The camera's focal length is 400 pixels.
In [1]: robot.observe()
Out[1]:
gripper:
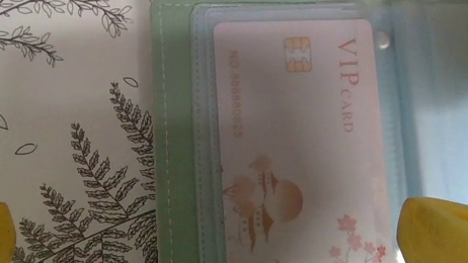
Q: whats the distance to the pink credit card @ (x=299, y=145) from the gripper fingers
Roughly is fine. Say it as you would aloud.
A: Four centimetres
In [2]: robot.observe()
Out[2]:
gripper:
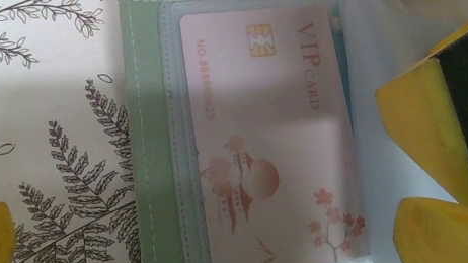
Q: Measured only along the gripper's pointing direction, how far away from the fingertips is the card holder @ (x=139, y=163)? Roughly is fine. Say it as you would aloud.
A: Three centimetres
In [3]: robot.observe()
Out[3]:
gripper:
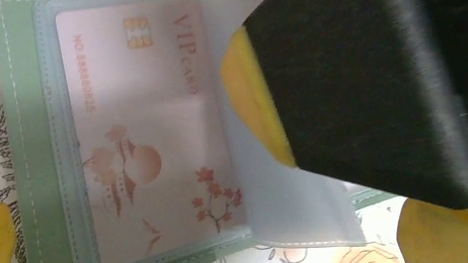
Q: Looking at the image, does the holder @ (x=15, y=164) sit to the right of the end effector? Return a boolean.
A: False
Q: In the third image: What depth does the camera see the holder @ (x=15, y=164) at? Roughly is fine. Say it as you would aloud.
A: Twelve centimetres
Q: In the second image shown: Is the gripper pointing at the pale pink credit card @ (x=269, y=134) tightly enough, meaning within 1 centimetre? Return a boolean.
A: False
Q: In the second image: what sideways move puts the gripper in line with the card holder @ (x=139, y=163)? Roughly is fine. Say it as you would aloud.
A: Left by two centimetres
